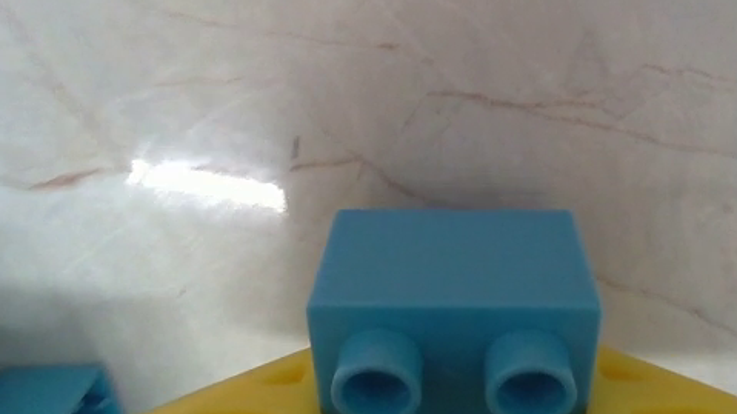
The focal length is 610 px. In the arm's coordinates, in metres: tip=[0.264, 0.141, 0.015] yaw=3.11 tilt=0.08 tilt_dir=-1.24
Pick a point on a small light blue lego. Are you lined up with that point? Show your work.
Small light blue lego: at (454, 271)
Spot straight below the gripper: (451, 377)
Offset right in the image ≈ 0.001 m
Offset up in the image ≈ 0.028 m
Image right, in the arm's axes = (cos(yaw), sin(yaw)) = (cos(3.11), sin(3.11)) = (-1.000, 0.032)
Image up, in the arm's axes = (-sin(yaw), cos(yaw)) = (-0.032, -1.000)
Move = offset right * image right + offset up * image up = 0.001 * (-1.000, 0.032) + 0.028 * (-0.032, -1.000) = (-0.002, -0.028) m
New position = tip + move = (0.264, 0.141) + (-0.002, -0.028) = (0.262, 0.113) m
Distance to move = sqrt((-0.002)^2 + (-0.028)^2) = 0.028 m
Lined up (within 0.02 m)? 0.028 >= 0.02, so no
